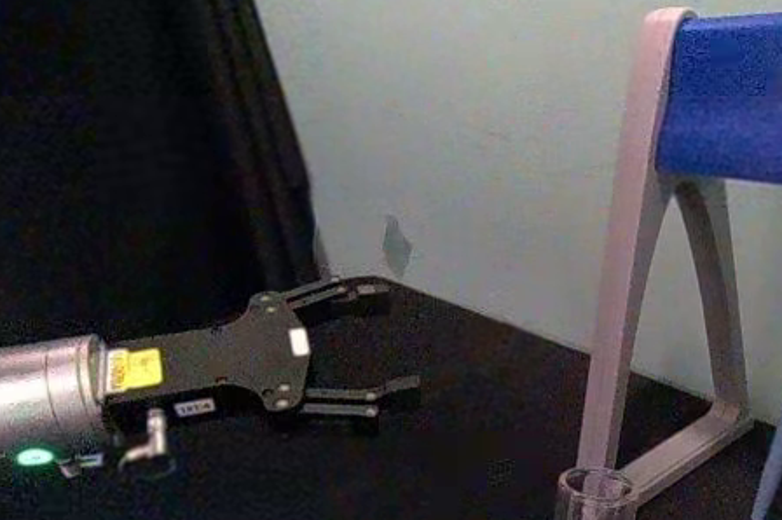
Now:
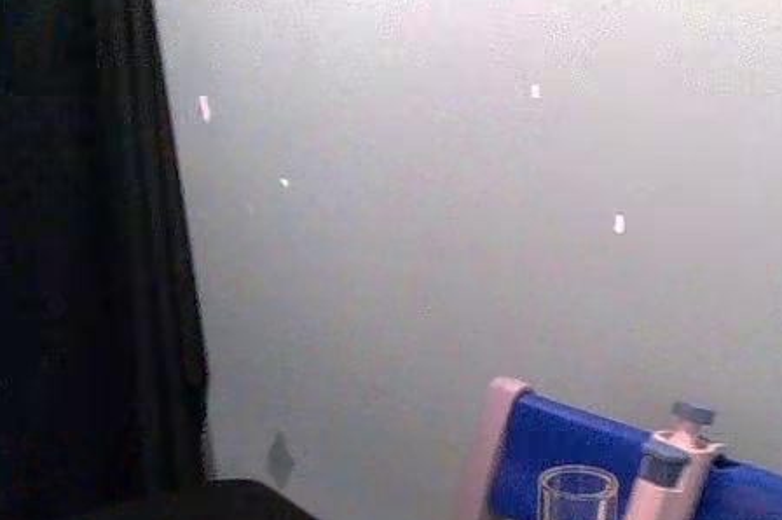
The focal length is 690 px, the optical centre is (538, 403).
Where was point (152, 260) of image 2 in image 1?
[229, 56]
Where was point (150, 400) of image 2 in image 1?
[259, 211]
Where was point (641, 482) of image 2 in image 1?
out of view
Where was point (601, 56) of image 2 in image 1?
out of view
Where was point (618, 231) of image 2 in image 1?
out of view
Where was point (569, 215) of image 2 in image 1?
out of view
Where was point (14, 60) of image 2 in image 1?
out of view
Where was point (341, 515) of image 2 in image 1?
[468, 289]
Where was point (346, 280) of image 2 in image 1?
[438, 11]
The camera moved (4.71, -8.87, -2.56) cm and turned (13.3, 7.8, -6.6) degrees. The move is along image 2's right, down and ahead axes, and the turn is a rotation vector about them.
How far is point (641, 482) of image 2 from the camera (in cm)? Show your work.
Match in image 1: out of view, so can't triangulate
Estimated depth: about 28.7 cm
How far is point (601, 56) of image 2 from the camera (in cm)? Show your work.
Match in image 1: out of view, so can't triangulate
Estimated depth: about 42.4 cm
